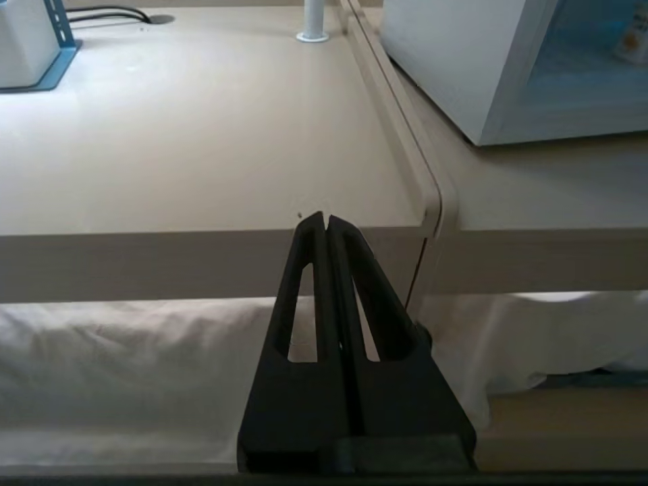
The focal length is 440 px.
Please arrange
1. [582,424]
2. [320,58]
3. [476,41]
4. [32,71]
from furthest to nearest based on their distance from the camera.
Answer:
[582,424] > [320,58] > [32,71] > [476,41]

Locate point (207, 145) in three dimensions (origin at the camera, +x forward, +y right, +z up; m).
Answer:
(0.473, -0.130, 0.107)

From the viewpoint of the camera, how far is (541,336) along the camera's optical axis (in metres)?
0.720

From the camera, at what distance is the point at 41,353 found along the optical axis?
662mm

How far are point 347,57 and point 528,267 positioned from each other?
0.422 metres

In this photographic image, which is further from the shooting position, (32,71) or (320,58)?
(320,58)

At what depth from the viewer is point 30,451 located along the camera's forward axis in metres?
0.683

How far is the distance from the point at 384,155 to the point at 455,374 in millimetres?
469

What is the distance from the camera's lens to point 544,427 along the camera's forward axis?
791 mm

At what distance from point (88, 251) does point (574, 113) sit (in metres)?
0.502

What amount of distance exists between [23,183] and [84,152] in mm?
71

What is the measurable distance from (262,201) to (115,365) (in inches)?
17.61

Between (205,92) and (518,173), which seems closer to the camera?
(518,173)

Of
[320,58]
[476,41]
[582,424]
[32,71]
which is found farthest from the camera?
[582,424]

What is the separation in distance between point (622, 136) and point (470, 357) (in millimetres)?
395

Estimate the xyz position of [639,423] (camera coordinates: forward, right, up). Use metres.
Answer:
(0.812, 0.552, -0.319)

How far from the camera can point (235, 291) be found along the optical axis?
430 millimetres

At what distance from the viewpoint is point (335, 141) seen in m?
0.493

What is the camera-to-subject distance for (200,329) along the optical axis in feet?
2.189

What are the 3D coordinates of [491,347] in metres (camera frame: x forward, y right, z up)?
(0.731, 0.268, -0.170)

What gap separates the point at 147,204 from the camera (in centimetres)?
39.3

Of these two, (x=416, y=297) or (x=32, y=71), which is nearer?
(x=416, y=297)

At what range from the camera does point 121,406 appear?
0.701 meters
